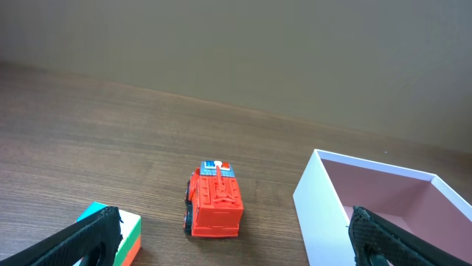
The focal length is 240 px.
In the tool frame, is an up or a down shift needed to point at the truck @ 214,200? down
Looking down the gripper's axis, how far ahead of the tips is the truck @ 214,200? 118 millimeters
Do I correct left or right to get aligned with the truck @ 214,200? left
